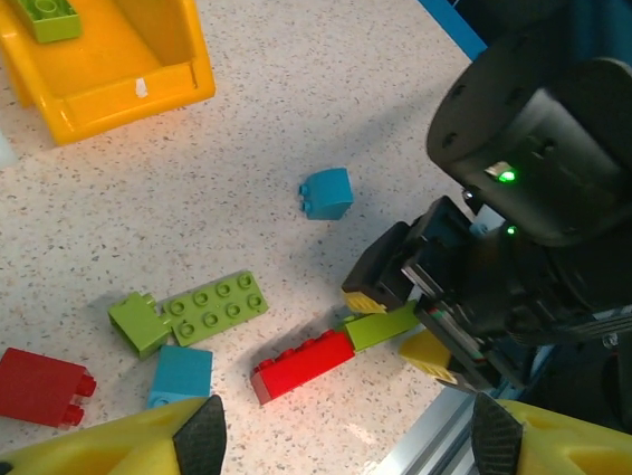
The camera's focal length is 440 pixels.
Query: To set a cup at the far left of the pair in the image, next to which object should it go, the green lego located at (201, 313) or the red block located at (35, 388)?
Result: the red block
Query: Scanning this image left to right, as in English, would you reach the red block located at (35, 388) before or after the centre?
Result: before
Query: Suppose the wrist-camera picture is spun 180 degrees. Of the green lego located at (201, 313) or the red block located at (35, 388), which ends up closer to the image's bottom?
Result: the green lego
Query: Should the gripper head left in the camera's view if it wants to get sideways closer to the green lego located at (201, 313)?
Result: yes
